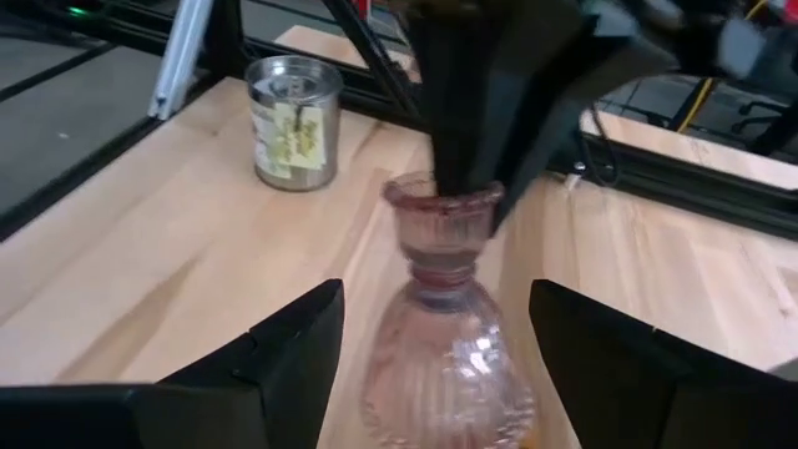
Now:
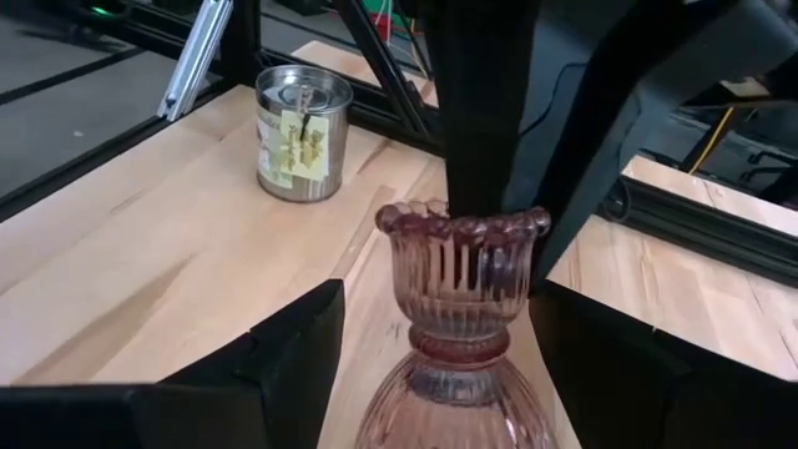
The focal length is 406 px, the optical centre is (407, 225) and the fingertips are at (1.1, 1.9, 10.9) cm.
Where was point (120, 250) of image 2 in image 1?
[130, 253]
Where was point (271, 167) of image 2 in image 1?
[268, 159]
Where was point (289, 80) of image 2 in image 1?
[278, 71]
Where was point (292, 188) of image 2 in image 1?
[291, 179]
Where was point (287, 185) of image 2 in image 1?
[285, 175]
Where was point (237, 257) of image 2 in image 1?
[244, 251]
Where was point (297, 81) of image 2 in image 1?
[286, 72]
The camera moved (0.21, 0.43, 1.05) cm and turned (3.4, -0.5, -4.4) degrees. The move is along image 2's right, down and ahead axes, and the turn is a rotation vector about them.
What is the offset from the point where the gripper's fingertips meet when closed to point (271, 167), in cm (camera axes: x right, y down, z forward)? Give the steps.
Same point in image 1: (268, 159)
Lens distortion: small
Corrected for the turn = (268, 159) rotated by (-3.4, 0.5, 4.4) degrees = (278, 173)
Shift in x = 278 - 271 = 7 px, too small to triangulate
Depth by eye ~ 32.7 cm
Right of the camera = (x - centre x) * depth / focal length = (271 - 407) * 32.7 / 406 = -11.0 cm
Down from the camera = (y - centre y) * depth / focal length = (167 - 225) * 32.7 / 406 = -4.7 cm
Offset = (right, down, depth) - fingertips = (-11.0, -4.7, 32.7) - (1.1, 1.9, 10.9) = (-12.1, -6.6, 21.8) cm
Would closing now pinch that exact spot? no
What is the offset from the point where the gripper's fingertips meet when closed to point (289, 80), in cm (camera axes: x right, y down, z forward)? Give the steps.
Same point in image 1: (278, 71)
Lens distortion: small
Corrected for the turn = (278, 71) rotated by (-3.4, 0.5, 4.4) degrees = (296, 89)
Shift in y = 89 - 80 = 9 px, too small to triangulate
Depth by eye ~ 31.9 cm
Right of the camera = (x - centre x) * depth / focal length = (289 - 407) * 31.9 / 406 = -9.3 cm
Down from the camera = (y - centre y) * depth / focal length = (80 - 225) * 31.9 / 406 = -11.4 cm
Offset = (right, down, depth) - fingertips = (-9.3, -11.4, 31.9) - (1.1, 1.9, 10.9) = (-10.4, -13.3, 21.0) cm
Would closing now pinch that exact spot? no
